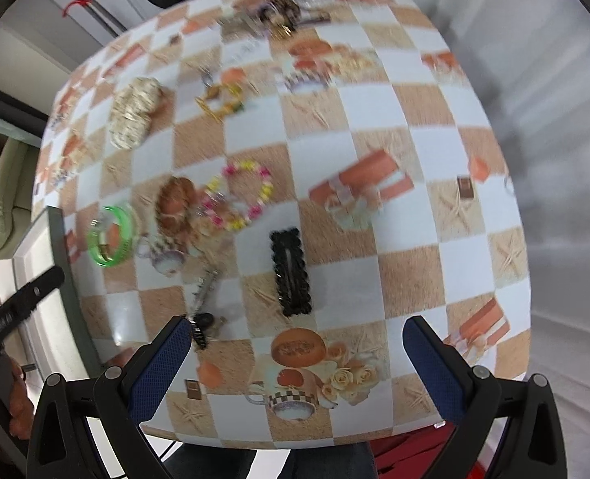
> So how far away from us is pixel 456,126 in this picture?
0.224 m
> does pixel 311,178 sit closer to the lens than pixel 174,361 does
no
> Find the distance between pixel 145,280 and the camera.
0.246 m
> Pixel 232,382 — depth?
0.227 m
> camera to pixel 155,352 distance pls
0.077 m
> If you measured straight from pixel 311,178 to pixel 456,126 with a ruler, what would you get?
0.187 m
> the depth at pixel 135,209?
0.254 m
> Between pixel 155,352 and pixel 174,361, how far is it?
0.015 m
